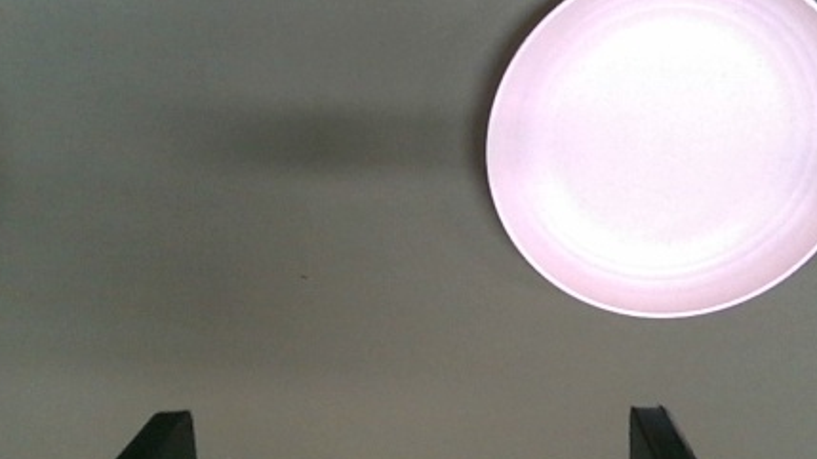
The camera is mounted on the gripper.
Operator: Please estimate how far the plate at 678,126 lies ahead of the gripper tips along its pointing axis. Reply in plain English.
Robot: In the pointing direction, the distance still to close between the jaws and the plate at 678,126 is 0.235 meters.
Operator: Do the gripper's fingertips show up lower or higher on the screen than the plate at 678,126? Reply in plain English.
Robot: In the image, the gripper's fingertips appear lower than the plate at 678,126.
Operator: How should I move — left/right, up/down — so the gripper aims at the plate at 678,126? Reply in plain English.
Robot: The gripper is lined up with the plate at 678,126 once it moves 0.129 meters right and 0.047 meters up.
